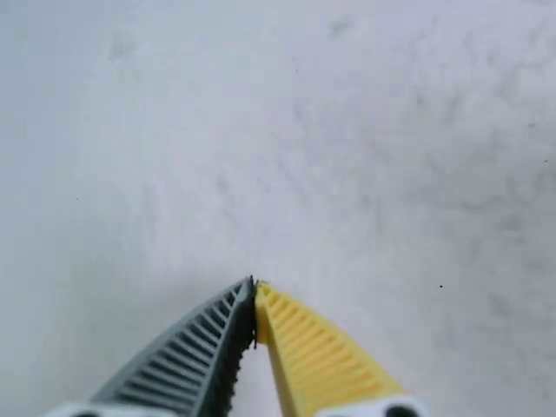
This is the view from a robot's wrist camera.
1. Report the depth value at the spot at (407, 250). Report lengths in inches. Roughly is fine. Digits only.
7
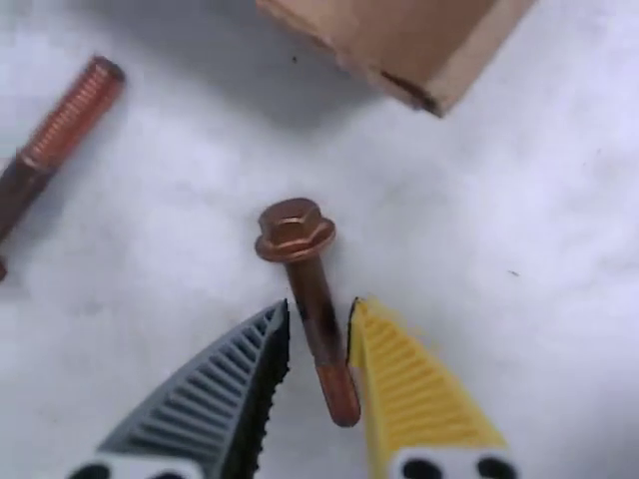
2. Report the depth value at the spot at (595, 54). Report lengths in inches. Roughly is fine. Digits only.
4
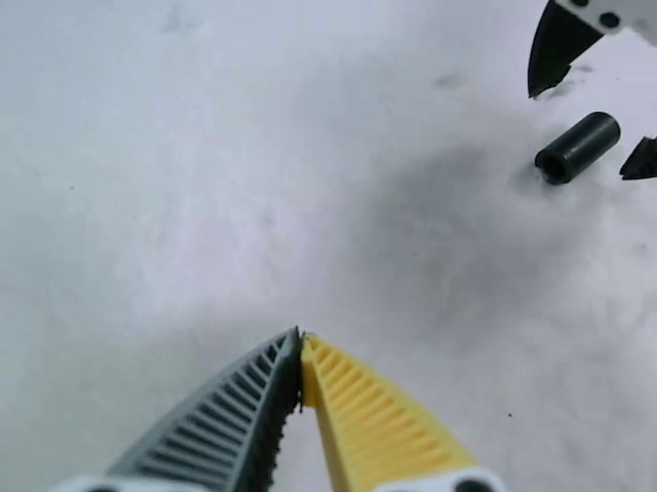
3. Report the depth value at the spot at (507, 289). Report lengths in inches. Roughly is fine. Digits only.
7
